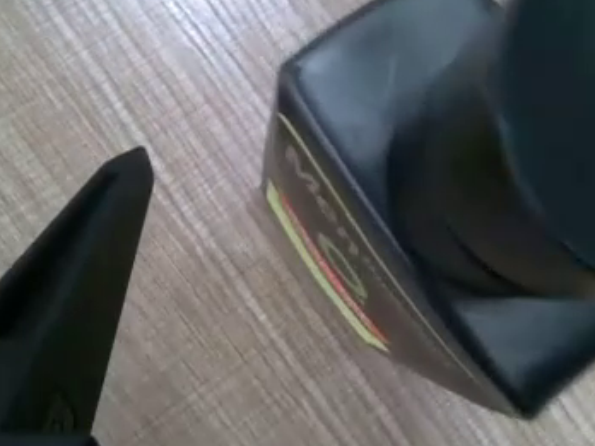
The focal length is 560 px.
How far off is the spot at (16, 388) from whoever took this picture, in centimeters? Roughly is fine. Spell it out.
Seven centimetres.

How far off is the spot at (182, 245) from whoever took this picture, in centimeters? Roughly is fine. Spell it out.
Seventeen centimetres.

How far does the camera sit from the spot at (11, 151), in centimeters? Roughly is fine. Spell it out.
Seventeen centimetres.

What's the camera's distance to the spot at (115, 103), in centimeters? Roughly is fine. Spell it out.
Seventeen centimetres.

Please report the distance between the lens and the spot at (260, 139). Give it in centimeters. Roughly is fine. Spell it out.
Seventeen centimetres.

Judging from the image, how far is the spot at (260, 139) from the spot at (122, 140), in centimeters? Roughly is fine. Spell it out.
Four centimetres.

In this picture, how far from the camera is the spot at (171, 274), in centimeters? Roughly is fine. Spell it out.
Seventeen centimetres.

